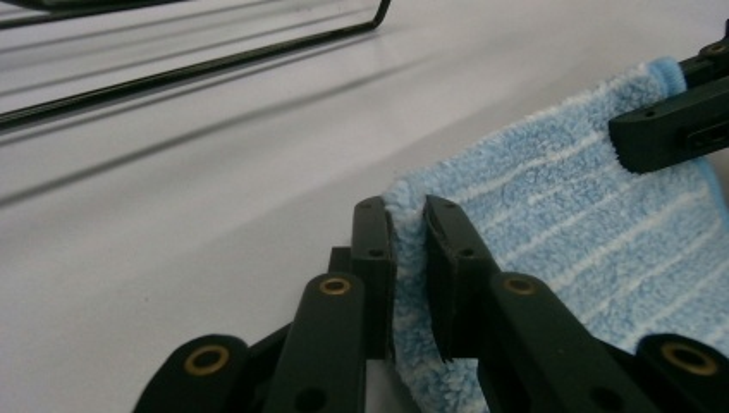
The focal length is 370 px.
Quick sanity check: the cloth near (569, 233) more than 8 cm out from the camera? Yes.
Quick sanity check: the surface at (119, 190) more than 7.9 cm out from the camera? Yes.
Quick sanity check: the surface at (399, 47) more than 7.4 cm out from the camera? Yes.
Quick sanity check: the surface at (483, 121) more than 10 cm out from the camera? Yes.
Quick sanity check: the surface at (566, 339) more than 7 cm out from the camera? No.
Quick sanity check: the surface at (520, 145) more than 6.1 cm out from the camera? Yes.
